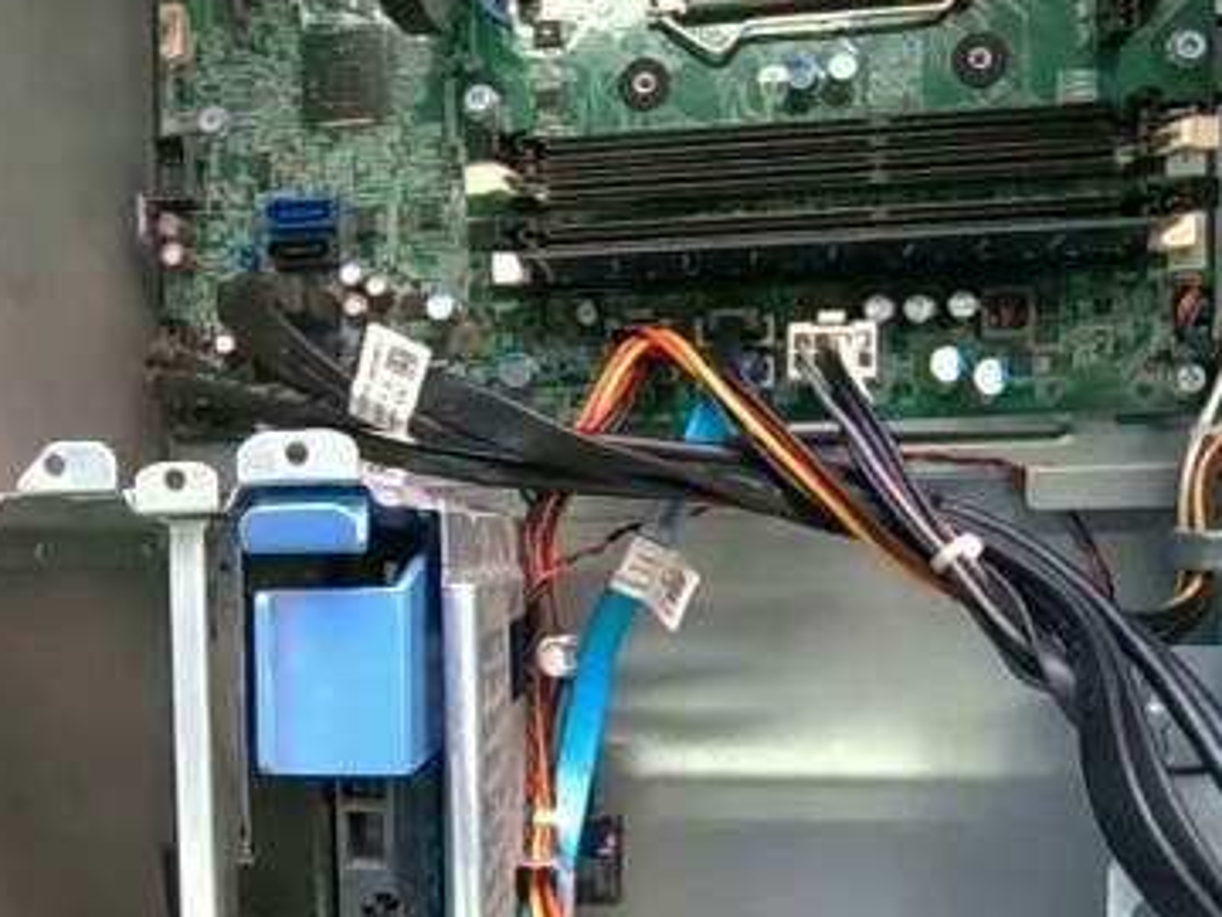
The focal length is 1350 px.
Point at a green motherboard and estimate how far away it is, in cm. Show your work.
Position in the image: (517, 174)
Endpoints: (161, 100), (1213, 100)
Size in the image = 1213 - 161 = 1052 px
True size ~ 24.3 cm
Depth = focal length * true size / size in the image = 1350 * 24.3 / 1052 = 31.2 cm
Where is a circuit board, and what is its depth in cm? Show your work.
Position in the image: (300, 96)
Endpoints: (161, 100), (1213, 100)
Size in the image = 1213 - 161 = 1052 px
True size ~ 24.3 cm
Depth = focal length * true size / size in the image = 1350 * 24.3 / 1052 = 31.2 cm
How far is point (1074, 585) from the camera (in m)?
0.25
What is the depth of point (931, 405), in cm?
30.5
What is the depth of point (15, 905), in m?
0.26
